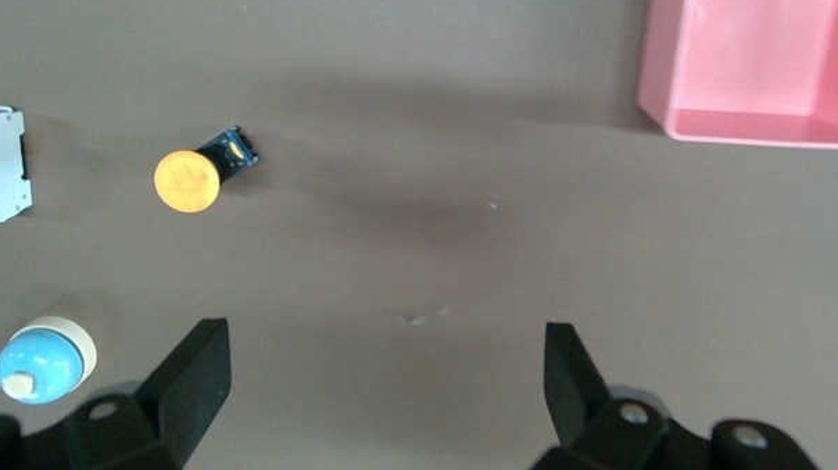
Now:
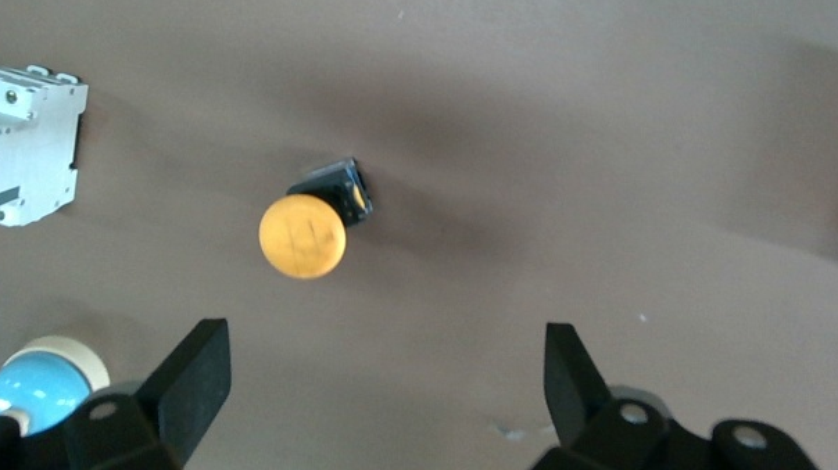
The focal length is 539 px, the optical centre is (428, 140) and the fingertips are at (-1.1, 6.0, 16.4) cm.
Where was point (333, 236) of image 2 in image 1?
[206, 175]
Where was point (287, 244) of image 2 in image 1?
[176, 188]
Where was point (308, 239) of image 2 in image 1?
[189, 181]
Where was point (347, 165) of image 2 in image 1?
[228, 130]
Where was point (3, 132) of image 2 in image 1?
out of view
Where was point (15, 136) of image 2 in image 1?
out of view
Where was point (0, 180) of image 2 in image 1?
out of view
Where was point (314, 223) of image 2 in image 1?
[190, 169]
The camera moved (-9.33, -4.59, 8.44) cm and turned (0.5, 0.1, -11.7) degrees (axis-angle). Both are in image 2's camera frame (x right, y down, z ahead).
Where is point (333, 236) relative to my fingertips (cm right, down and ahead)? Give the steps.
Same point in image 1: (206, 175)
Lens distortion: small
With the camera's turn undone = (206, 175) rotated by (-0.5, -0.1, 11.7) degrees = (202, 134)
Parallax in x = 202 - 333 = -131 px
Pixels from centre = 202 - 428 = -226 px
Depth = (focal length * move right - pixels from centre * move ahead) / parallax = (539 * (-9.33) - (-226) * 8.44) / (-131) = (-5028.87 - (-1907.44)) / (-131) = -3121.43 / (-131) = 23.8 cm
Right of the camera = (x - centre x) * depth / focal length = (333 - 428) * 23.8 / 539 = -4.2 cm
Down from the camera = (y - centre y) * depth / focal length = (236 - 140) * 23.8 / 539 = 4.2 cm
Offset = (right, down, depth) - fingertips = (-4.2, 4.2, 23.8) - (-1.1, 6.0, 16.4) = (-3.1, -1.8, 7.4) cm
Between the fingers? no
